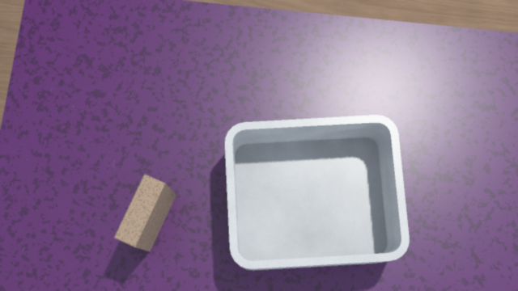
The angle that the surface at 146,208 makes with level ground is 0 degrees.
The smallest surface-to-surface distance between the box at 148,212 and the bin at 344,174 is 2 in.
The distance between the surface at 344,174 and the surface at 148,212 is 7 in.
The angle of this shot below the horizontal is 78 degrees.
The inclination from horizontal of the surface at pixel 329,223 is 0 degrees.
